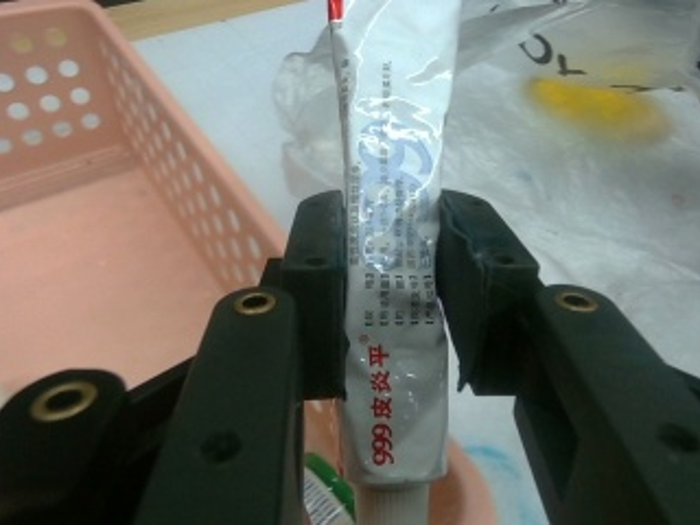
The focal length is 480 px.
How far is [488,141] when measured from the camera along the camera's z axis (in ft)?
1.077

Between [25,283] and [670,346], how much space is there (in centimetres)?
32.5

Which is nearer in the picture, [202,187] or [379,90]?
[379,90]

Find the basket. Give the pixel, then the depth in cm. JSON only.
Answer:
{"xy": [36, 165], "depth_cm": 26.9}

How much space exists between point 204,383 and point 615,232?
29.4 cm

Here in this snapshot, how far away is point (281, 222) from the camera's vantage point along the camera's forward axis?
0.269m

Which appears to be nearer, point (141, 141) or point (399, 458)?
point (399, 458)

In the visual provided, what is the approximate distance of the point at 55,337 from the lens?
21.5 centimetres

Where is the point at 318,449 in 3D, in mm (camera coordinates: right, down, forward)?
(-13, 76, 192)

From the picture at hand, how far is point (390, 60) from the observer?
0.317 ft

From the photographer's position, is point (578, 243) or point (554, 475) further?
point (578, 243)

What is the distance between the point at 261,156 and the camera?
0.989 ft

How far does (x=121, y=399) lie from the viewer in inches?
2.46

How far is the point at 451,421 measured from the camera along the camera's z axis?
209mm

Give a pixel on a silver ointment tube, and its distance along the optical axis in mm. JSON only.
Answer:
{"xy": [390, 250], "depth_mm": 97}

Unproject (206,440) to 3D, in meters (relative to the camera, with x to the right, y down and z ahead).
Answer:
(-0.016, 0.020, 0.053)

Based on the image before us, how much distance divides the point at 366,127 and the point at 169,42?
1.128ft

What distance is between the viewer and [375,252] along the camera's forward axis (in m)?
0.098

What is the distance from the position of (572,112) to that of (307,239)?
1.111 feet
